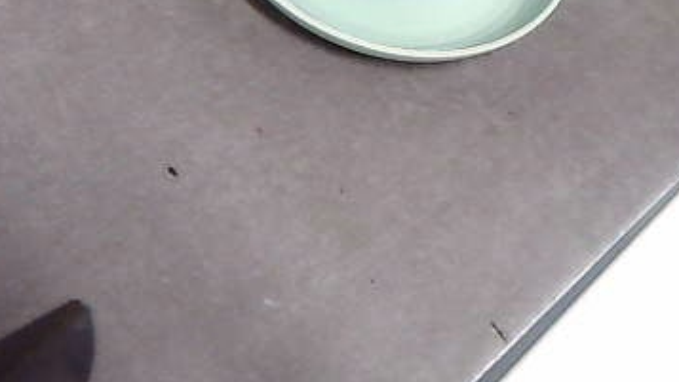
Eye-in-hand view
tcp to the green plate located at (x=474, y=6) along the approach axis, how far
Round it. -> About 0.35 m along the axis.
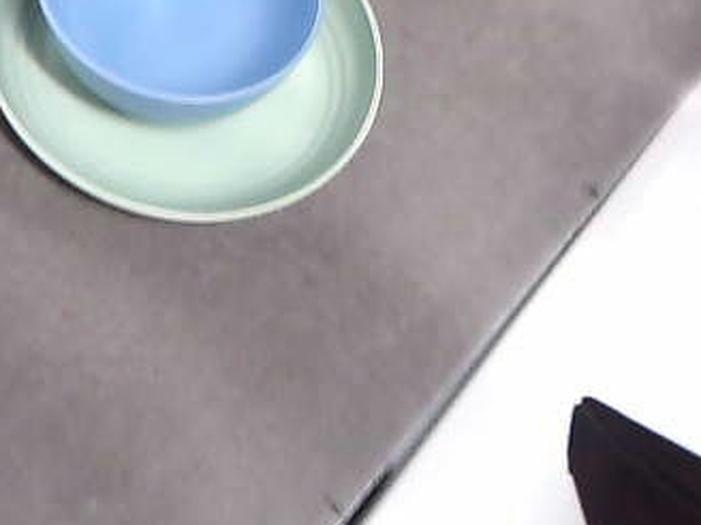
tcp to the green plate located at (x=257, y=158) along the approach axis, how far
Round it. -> About 0.35 m along the axis.
